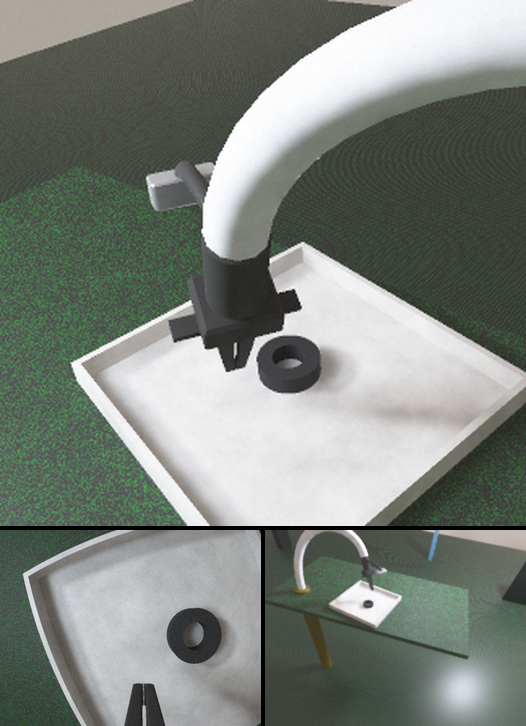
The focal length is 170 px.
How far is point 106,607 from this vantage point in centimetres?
19.4

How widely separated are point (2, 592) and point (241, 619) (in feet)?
1.120

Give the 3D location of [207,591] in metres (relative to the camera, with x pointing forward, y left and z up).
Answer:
(0.188, -0.094, 0.045)

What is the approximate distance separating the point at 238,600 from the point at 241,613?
18 mm

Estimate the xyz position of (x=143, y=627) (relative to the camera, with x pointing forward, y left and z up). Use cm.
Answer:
(19.5, -1.5, 0.0)

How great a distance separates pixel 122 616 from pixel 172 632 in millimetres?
60

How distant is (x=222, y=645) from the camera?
0.194m

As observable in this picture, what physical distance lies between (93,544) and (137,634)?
0.112 meters

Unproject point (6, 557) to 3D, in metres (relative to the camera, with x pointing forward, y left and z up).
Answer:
(0.194, 0.189, 0.107)

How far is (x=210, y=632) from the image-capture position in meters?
0.174

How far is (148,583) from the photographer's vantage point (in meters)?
0.190

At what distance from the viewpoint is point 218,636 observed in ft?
0.571

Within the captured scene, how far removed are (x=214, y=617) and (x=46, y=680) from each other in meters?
0.230

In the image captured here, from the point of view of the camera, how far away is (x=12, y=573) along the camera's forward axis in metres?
0.197

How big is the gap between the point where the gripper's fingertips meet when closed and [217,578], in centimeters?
15.3

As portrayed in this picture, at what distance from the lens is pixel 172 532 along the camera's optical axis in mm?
182

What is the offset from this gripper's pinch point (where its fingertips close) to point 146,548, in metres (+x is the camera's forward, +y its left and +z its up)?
(0.046, -0.008, 0.143)

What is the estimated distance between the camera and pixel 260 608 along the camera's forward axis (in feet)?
0.612

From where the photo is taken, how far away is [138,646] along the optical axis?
0.198 metres

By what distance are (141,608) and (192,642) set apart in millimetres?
75
